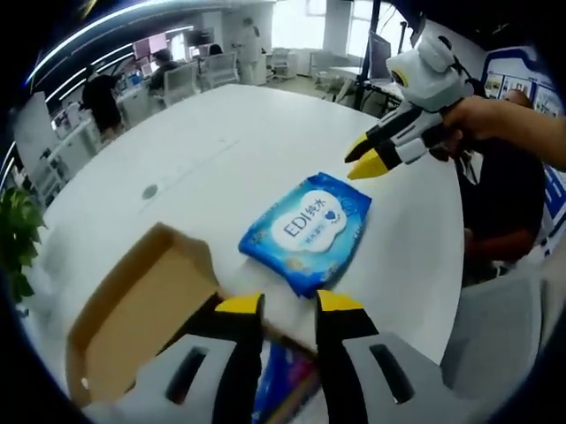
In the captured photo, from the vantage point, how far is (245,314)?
8.0 cm

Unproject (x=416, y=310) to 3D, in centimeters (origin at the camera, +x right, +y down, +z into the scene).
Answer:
(17.9, 14.1, 19.1)

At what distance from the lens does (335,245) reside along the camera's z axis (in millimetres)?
221

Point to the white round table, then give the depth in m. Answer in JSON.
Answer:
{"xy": [221, 132], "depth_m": 0.455}

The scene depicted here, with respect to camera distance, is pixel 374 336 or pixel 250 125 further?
pixel 250 125

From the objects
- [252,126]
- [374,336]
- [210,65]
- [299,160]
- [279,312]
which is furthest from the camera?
[210,65]

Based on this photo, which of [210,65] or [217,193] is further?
[210,65]

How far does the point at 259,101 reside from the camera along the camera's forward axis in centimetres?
62.5

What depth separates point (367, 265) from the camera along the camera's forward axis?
23.9 cm

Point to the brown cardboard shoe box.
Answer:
(133, 305)

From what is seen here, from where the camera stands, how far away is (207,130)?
1.535 feet

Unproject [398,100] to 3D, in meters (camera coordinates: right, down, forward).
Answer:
(0.415, -0.424, 0.536)

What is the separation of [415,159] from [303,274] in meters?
0.169

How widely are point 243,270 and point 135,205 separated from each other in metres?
0.279

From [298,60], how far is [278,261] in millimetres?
5198

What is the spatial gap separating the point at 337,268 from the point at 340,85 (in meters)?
2.392

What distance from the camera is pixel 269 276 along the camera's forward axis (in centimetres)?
22.6

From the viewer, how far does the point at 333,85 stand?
191.1cm

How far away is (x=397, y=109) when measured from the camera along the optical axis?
0.627 ft
